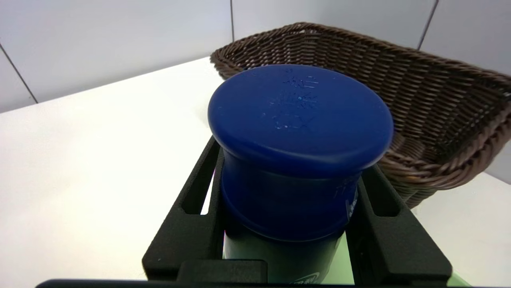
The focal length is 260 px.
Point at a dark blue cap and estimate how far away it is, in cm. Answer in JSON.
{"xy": [300, 121], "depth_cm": 7.4}
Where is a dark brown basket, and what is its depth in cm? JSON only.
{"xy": [446, 97], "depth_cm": 29.2}
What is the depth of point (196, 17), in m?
0.539
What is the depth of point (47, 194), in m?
0.280
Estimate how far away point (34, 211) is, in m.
0.263
